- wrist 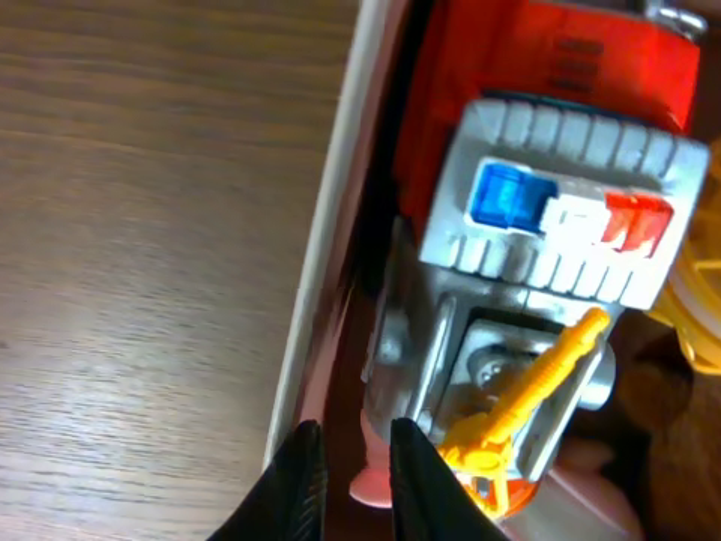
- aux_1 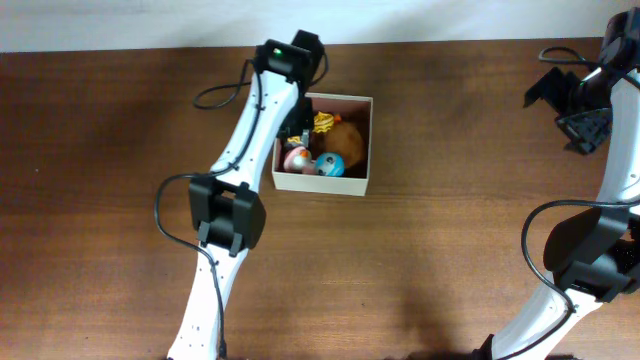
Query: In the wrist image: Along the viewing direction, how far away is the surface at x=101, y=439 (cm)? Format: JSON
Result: {"result_cm": 20.8}
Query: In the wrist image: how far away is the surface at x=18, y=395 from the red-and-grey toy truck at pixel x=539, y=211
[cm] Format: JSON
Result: {"result_cm": 22.0}
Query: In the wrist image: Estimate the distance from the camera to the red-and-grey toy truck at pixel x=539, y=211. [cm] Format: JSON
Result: {"result_cm": 10.0}
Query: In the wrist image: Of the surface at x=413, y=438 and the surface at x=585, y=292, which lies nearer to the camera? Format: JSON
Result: {"result": "surface at x=413, y=438"}
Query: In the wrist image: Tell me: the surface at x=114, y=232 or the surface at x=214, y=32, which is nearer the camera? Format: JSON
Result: {"result": "surface at x=214, y=32"}
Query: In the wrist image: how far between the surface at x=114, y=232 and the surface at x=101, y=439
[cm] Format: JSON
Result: {"result_cm": 9.5}
